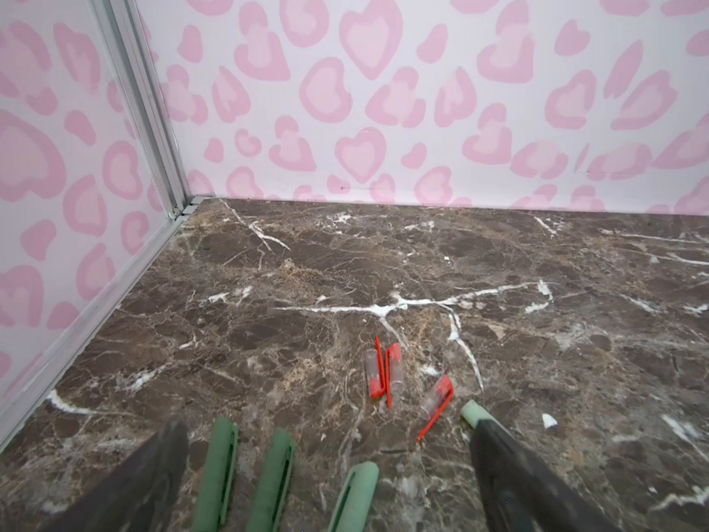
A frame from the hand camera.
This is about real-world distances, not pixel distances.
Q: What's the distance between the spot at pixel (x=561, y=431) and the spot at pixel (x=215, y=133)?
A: 49.6 cm or so.
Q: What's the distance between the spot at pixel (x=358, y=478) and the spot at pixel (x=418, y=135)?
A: 39.1 cm or so.
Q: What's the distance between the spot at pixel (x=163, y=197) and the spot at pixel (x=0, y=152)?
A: 21.2 cm or so.
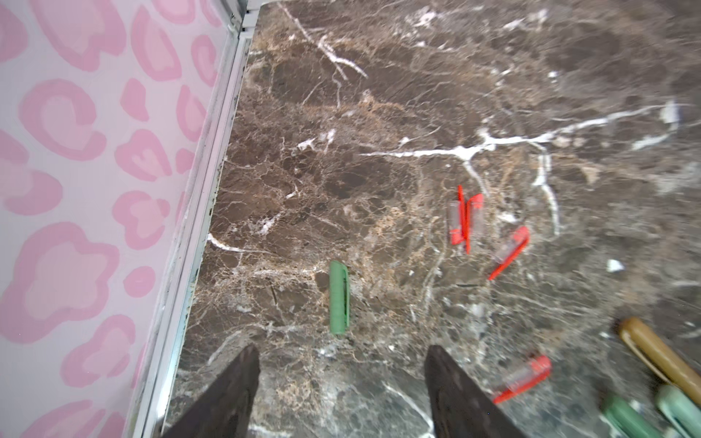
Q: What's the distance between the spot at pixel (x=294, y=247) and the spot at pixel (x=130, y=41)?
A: 25.9 cm or so.
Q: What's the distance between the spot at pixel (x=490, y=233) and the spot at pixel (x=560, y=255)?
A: 5.5 cm or so.
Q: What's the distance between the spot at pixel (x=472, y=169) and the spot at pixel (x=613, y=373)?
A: 17.7 cm or so.
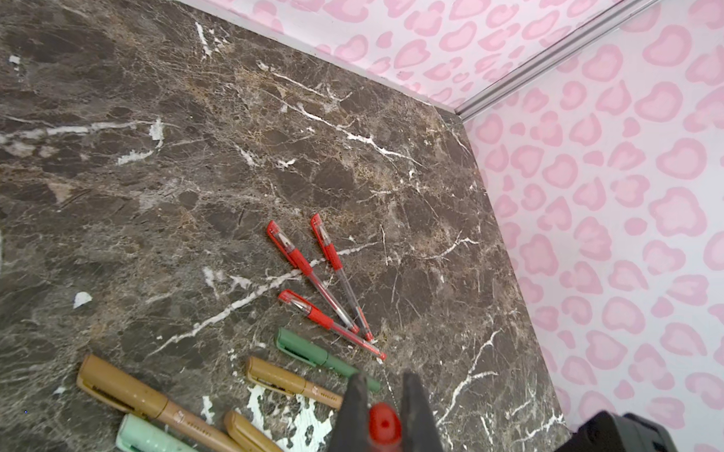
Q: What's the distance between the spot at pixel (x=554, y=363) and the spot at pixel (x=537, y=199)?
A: 34.6 cm or so.
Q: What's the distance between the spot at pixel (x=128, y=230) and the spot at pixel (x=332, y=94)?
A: 32.4 cm or so.
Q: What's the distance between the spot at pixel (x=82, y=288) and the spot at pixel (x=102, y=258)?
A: 2.2 cm or so.
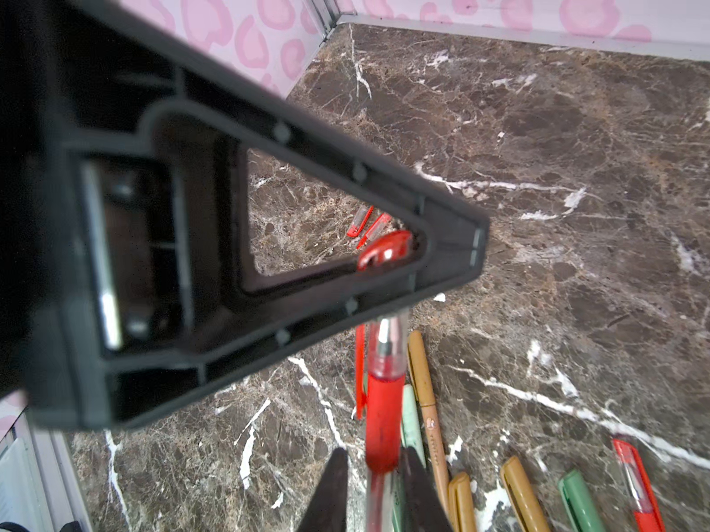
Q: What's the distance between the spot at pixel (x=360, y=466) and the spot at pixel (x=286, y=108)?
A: 27.9 cm or so.
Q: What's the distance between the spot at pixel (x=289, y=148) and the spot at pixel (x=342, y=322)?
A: 3.4 cm or so.
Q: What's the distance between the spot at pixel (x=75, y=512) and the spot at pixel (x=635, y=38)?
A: 79.7 cm or so.
